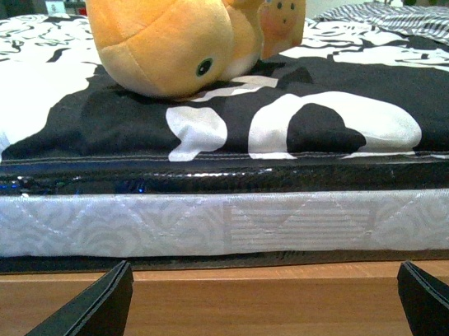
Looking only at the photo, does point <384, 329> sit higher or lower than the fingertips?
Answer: lower
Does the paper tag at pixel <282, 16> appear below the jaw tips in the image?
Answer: no
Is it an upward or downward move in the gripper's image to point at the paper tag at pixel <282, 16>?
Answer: up
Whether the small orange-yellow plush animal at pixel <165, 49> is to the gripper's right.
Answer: no
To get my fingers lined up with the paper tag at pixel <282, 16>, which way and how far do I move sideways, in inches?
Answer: right by 1.3
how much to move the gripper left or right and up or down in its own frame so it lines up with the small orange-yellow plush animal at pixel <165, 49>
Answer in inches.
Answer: left by 2.2; up by 1.9
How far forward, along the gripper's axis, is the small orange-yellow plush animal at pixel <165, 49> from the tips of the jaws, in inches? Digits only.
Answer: 6.5
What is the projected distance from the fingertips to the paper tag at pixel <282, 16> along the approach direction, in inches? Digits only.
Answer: 10.7
